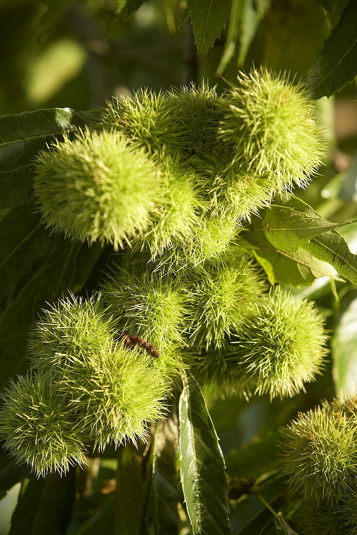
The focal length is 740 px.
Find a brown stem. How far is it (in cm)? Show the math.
Pixel: (140, 344)
Edge pixels: (121, 334), (159, 354)
Size in the image = √((159 - 121)² + (354 - 334)²) = 43 px
Physical size ≈ 2.3 cm
Depth = focal length × physical size / size in the image = 740 × 2.3 / 43 = 39.6 cm
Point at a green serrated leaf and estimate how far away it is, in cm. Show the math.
Pixel: (287, 225)
Edge pixels: (244, 233), (346, 223)
Size in the image = √((346 - 244)² + (233 - 223)²) = 102 px
Physical size ≈ 5.7 cm
Depth = focal length × physical size / size in the image = 740 × 5.7 / 102 = 41.4 cm
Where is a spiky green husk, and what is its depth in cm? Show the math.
Pixel: (97, 187)
Edge pixels: (36, 170), (159, 204)
Size in the image = √((159 - 36)² + (204 - 170)²) = 128 px
Physical size ≈ 6.0 cm
Depth = focal length × physical size / size in the image = 740 × 6.0 / 128 = 34.7 cm
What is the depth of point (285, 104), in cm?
36.6
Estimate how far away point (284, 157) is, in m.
0.371
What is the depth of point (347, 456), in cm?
40.1
